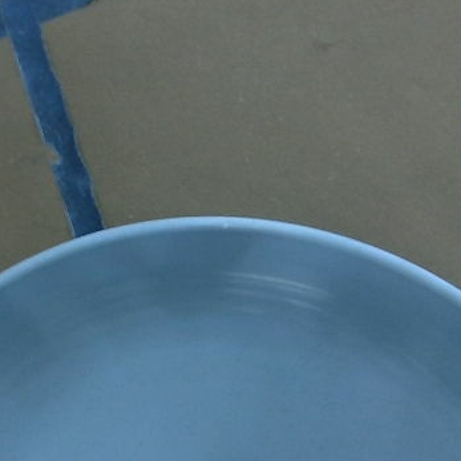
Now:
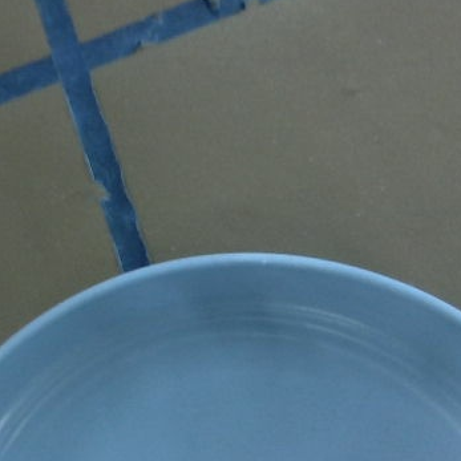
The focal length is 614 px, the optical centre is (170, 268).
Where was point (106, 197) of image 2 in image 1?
[58, 161]
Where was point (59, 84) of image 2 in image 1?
[6, 38]
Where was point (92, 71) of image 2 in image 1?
[43, 24]
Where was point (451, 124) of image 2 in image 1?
[431, 79]
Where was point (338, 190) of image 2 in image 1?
[309, 152]
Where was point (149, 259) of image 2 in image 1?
[103, 227]
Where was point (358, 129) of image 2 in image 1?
[330, 85]
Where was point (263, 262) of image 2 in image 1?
[224, 225]
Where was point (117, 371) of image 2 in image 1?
[68, 349]
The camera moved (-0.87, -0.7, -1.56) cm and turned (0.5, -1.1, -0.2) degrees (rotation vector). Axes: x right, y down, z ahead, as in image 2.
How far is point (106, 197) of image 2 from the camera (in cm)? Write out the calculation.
Match in image 1: (58, 161)
Lens distortion: small
Corrected for the turn = (58, 161) rotated by (-0.5, 1.1, 0.2) degrees = (71, 166)
Parallax in x = 71 - 106 = -35 px
Pixels from centre = 71 - 170 = -99 px
Depth = (focal length * move right - pixels from centre * move ahead) / parallax = (614 * (-0.87) - (-99) * (-1.56)) / (-35) = (-534.18 - 154.44) / (-35) = -688.62 / (-35) = 19.7 cm
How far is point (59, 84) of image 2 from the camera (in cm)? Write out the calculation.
Match in image 1: (6, 38)
Lens distortion: small
Corrected for the turn = (6, 38) rotated by (-0.5, 1.1, 0.2) degrees = (20, 45)
Parallax in x = 20 - 59 = -39 px
Pixels from centre = 20 - 170 = -150 px
Depth = (focal length * move right - pixels from centre * move ahead) / parallax = (614 * (-0.87) - (-150) * (-1.56)) / (-39) = (-534.18 - 234) / (-39) = -768.18 / (-39) = 19.7 cm
